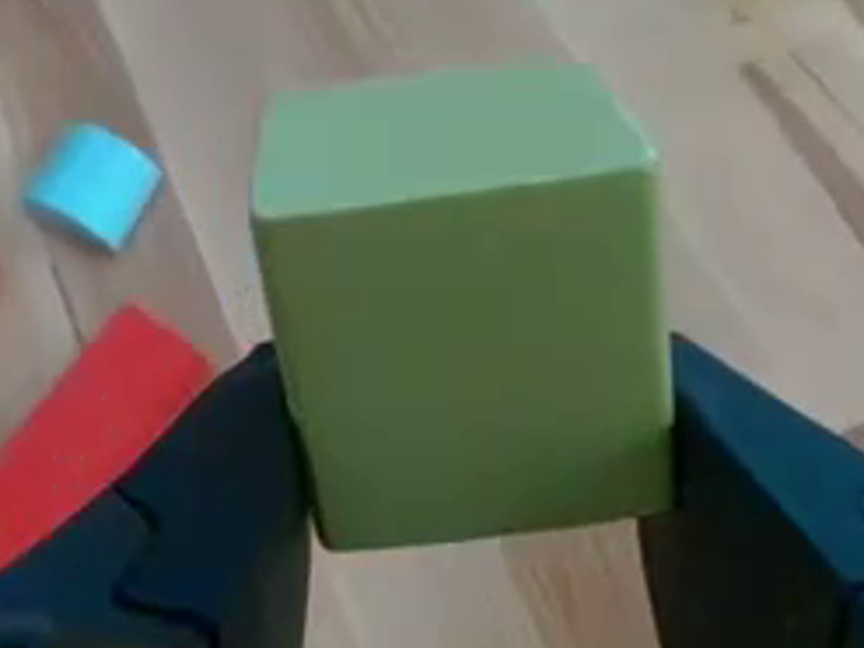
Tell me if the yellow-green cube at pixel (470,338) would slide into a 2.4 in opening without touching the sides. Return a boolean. True
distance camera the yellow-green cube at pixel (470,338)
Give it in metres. About 0.085 m from the camera.
